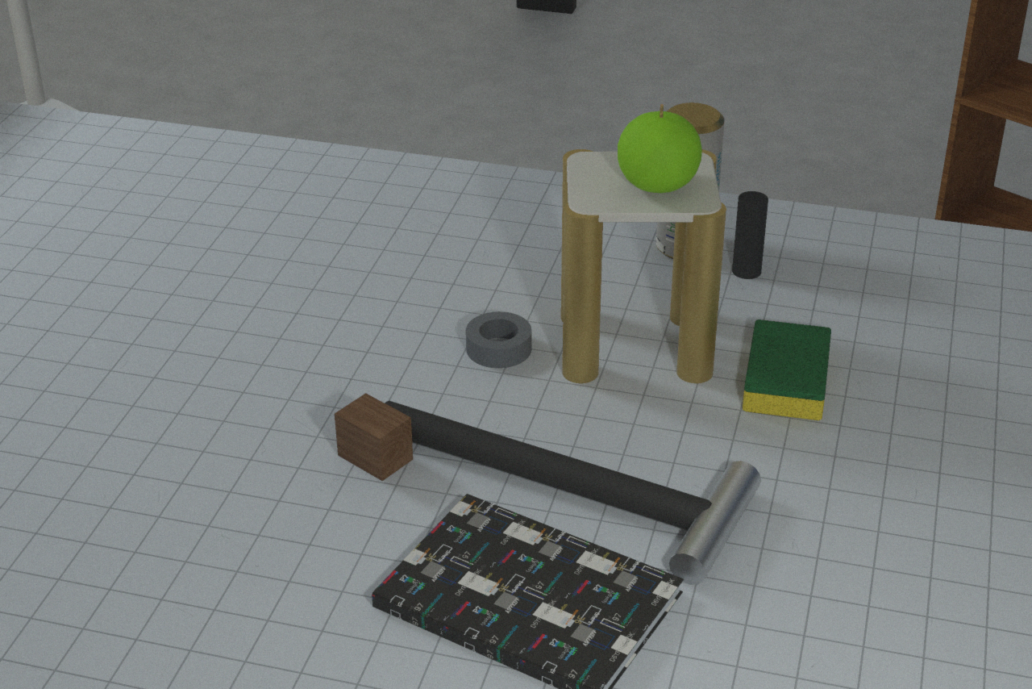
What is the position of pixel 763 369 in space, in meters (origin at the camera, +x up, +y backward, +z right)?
(-0.019, -1.266, 0.194)

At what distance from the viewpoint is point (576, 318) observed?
126.0cm

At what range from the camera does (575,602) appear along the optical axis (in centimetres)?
107.5

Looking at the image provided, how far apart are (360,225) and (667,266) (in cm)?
28.8

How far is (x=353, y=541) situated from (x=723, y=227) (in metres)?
0.362

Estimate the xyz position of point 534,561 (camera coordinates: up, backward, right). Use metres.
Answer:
(-0.148, -1.108, 0.012)

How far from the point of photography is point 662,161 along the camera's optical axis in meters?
1.197

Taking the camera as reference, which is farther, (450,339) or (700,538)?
(450,339)

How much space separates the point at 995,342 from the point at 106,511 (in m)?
0.724

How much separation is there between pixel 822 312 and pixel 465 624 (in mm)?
480

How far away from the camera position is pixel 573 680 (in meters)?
1.018

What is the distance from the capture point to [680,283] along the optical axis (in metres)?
1.336

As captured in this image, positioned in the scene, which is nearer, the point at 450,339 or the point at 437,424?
the point at 437,424

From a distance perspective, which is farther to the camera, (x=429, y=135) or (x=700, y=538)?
(x=429, y=135)

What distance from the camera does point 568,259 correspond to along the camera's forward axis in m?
1.235

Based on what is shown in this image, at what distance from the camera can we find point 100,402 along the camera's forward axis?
1.277 metres

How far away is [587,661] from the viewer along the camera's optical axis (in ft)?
3.384
